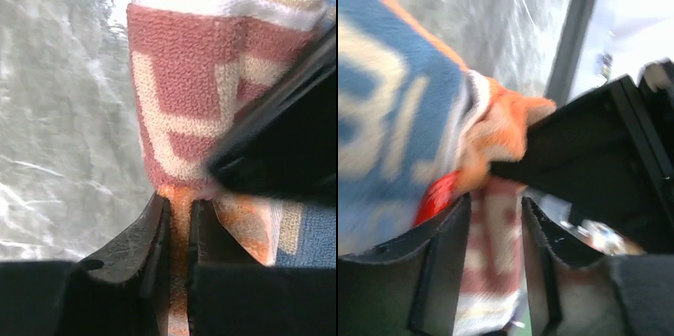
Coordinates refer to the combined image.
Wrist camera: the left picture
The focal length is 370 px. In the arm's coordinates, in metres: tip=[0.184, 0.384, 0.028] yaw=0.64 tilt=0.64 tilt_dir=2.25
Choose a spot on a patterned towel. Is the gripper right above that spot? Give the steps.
Patterned towel: at (189, 97)
Where the gripper would land: (185, 184)
Error right in the picture ≈ 0.004 m
Error up in the picture ≈ 0.042 m
Picture right, in the arm's axes = (cos(yaw), sin(yaw)) = (cos(0.64), sin(0.64)) = (0.802, 0.597)
Picture up, in the arm's axes = (-sin(yaw), cos(yaw)) = (-0.597, 0.802)
Move = error right · picture right + error up · picture up = 0.004 · (0.802, 0.597) + 0.042 · (-0.597, 0.802) = (-0.022, 0.036) m
New position = tip + move = (0.184, 0.384) + (-0.022, 0.036) = (0.162, 0.420) m
Distance to move = √((-0.022)² + 0.036²) = 0.042 m
Lined up (within 0.02 m)? 0.042 ≥ 0.02, so no
